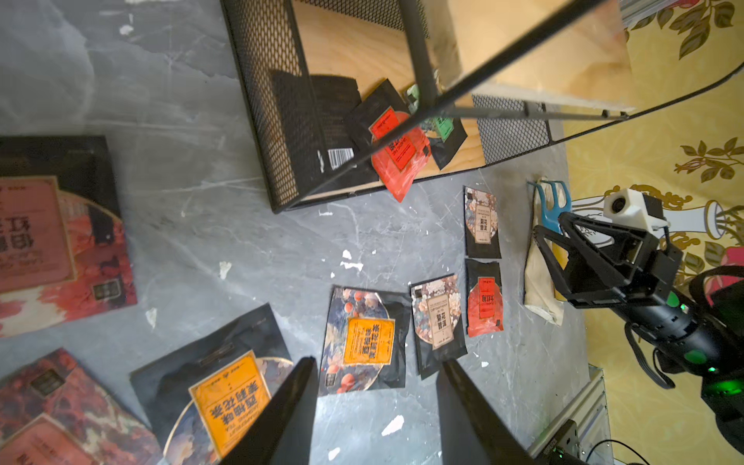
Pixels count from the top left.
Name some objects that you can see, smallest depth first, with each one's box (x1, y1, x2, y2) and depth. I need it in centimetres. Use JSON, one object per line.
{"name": "tea packet", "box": [319, 286, 411, 396], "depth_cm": 23.4}
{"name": "tea packet", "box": [411, 274, 467, 379], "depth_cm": 28.7}
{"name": "green packet", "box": [405, 84, 467, 169], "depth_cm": 30.5}
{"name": "tea packet", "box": [466, 259, 504, 337], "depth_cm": 34.2}
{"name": "tea packet", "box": [464, 187, 501, 259], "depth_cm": 36.1}

